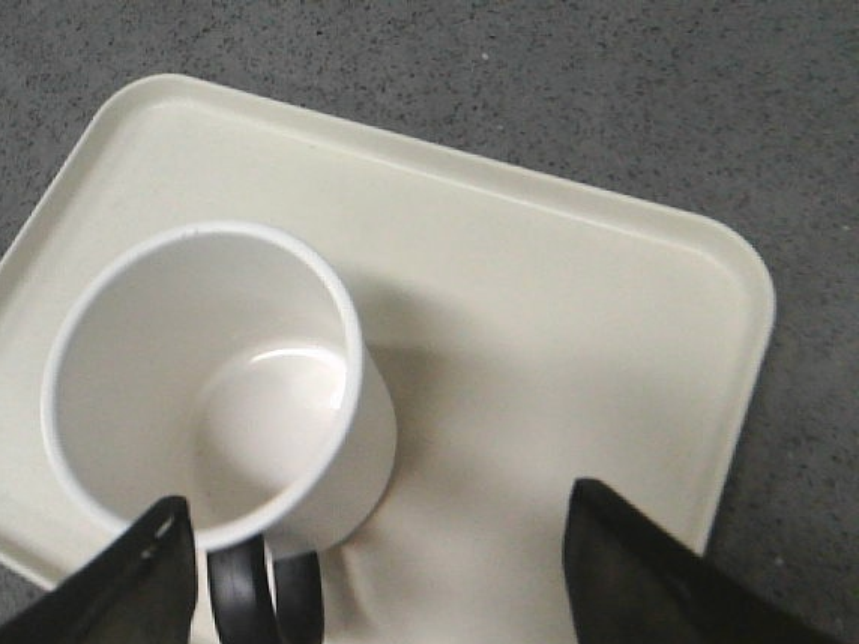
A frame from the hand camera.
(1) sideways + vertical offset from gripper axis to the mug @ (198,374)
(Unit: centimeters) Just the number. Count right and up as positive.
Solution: -7.2, -4.2
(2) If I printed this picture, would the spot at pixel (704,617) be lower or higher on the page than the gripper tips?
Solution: lower
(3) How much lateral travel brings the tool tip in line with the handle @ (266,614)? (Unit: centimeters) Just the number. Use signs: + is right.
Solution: -3.1
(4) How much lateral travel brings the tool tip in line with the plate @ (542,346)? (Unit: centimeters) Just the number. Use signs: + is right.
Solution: 6.0
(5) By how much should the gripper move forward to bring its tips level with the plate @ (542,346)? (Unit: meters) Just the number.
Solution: 0.163
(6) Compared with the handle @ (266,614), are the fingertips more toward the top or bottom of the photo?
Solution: top
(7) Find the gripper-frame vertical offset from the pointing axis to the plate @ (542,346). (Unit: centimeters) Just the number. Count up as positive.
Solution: -2.8
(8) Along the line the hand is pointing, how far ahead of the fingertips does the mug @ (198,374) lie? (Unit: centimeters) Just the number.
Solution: 16.7
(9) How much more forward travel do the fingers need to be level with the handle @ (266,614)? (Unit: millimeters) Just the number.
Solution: 56
